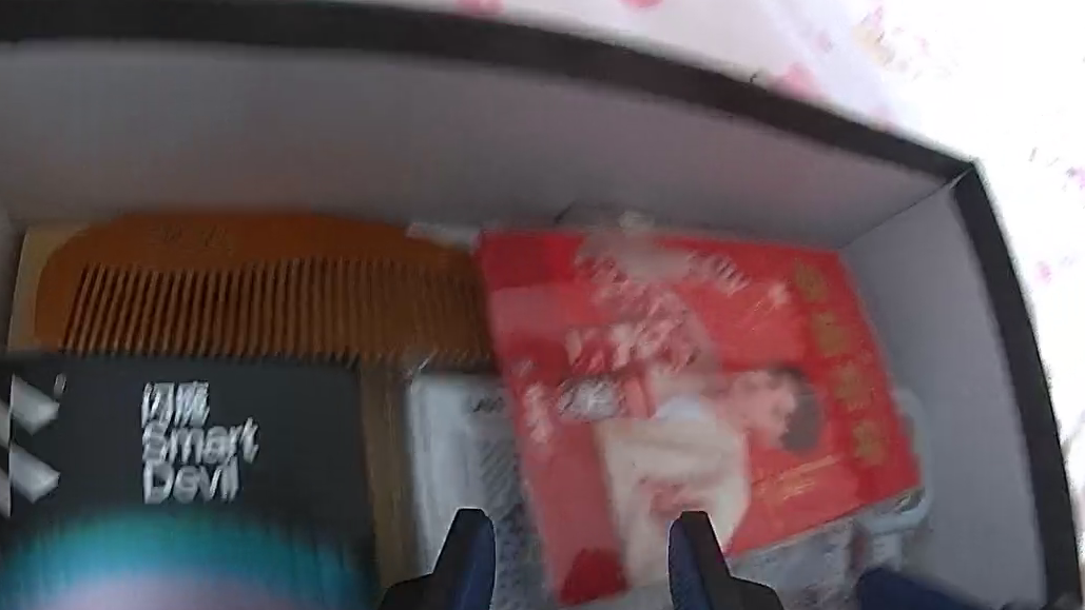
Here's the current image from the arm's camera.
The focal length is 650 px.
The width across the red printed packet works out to 95 millimetres.
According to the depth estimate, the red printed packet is 180 millimetres from the camera.
